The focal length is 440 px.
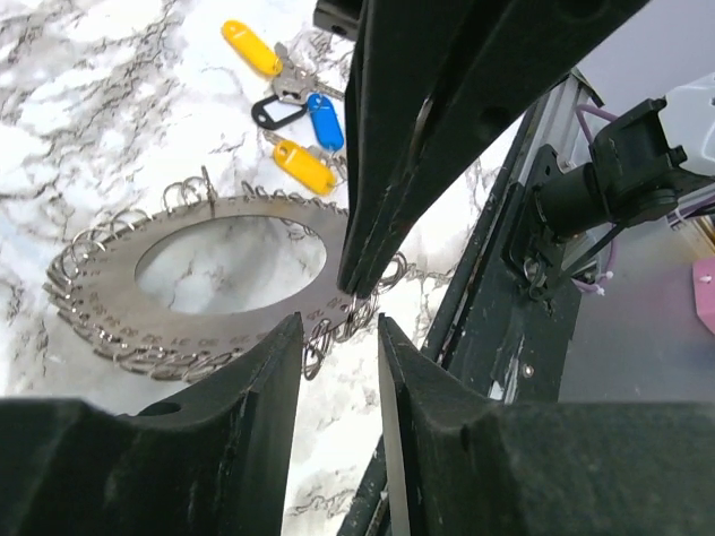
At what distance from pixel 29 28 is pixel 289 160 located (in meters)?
0.154

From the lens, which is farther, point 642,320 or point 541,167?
point 642,320

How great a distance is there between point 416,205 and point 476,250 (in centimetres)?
28.5

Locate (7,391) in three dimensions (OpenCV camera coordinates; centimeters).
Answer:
(-14.9, 5.3, 18.6)

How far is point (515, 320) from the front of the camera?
0.397m

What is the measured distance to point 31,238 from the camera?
0.680 feet

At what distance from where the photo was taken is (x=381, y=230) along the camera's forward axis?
0.137 m

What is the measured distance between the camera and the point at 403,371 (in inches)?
3.80

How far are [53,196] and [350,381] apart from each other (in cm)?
19.3

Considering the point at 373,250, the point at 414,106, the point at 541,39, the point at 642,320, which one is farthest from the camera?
the point at 642,320

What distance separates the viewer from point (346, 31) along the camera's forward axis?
15.4cm

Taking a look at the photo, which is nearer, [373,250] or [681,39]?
[373,250]

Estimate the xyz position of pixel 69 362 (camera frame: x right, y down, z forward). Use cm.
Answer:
(-13.2, 4.3, 20.1)

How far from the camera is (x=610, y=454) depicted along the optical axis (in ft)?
0.102

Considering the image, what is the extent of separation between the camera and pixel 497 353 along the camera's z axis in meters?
0.373

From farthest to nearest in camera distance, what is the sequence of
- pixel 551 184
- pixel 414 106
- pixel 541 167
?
pixel 541 167 → pixel 551 184 → pixel 414 106

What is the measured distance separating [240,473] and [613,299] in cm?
54.1

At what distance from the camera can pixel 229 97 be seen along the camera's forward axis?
29.4cm

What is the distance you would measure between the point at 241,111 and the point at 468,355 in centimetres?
24.8

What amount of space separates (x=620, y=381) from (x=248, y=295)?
1.355 feet

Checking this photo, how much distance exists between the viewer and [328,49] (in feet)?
1.198

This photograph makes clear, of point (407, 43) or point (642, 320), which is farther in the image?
point (642, 320)

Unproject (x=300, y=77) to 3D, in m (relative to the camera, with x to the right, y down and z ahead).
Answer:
(-0.043, -0.143, 0.333)
